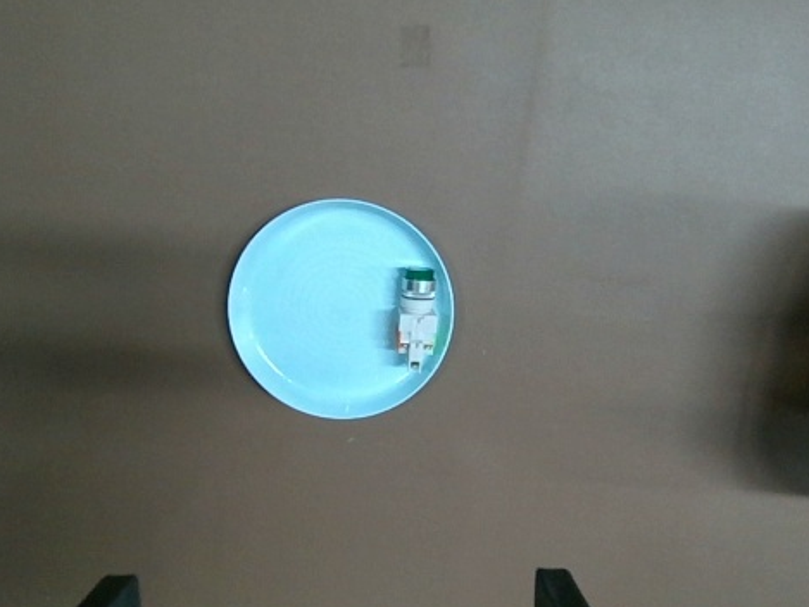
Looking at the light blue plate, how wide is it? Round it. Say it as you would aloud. Eighteen centimetres.
